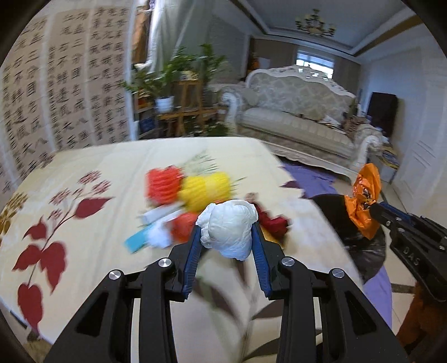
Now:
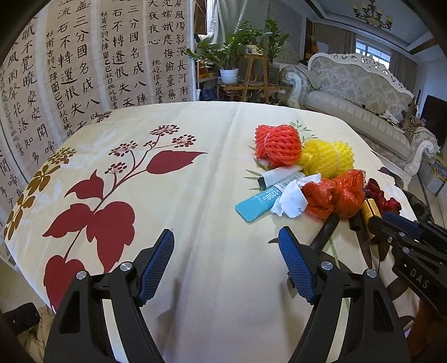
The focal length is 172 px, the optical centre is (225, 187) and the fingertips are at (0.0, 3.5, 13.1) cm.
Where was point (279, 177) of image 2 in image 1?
[159, 214]
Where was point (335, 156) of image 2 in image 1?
[206, 190]
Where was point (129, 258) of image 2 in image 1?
[64, 281]
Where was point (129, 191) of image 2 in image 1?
[63, 233]
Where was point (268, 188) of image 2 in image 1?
[149, 224]
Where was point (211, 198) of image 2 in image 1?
[111, 236]
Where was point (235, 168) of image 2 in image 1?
[131, 209]
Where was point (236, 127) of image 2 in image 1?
[143, 169]
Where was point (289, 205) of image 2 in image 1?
[157, 238]
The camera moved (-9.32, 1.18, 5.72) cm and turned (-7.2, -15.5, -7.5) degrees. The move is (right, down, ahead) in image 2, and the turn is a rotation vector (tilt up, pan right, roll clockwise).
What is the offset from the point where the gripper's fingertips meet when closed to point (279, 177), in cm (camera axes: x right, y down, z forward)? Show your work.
Same point in image 1: (159, 214)
Lens distortion: too large to triangulate
Estimated depth ≈ 19.1 cm
Right of the camera ≈ 6.2 cm
Down from the camera ≈ -1.2 cm
Offset = (right, down, depth) - fingertips = (6.2, -1.2, 19.1) - (0.0, 3.5, 13.1) = (6.2, -4.7, 6.0) cm
Would closing now pinch that exact spot? no
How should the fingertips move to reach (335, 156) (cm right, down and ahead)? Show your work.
Same point in image 1: (206, 190)
Lens distortion: too large to triangulate
Estimated depth ≈ 18.1 cm
Right of the camera ≈ 13.8 cm
Down from the camera ≈ -3.9 cm
Offset = (right, down, depth) - fingertips = (13.8, -3.9, 18.1) - (0.0, 3.5, 13.1) = (13.8, -7.4, 5.0) cm
Would closing now pinch that exact spot? no
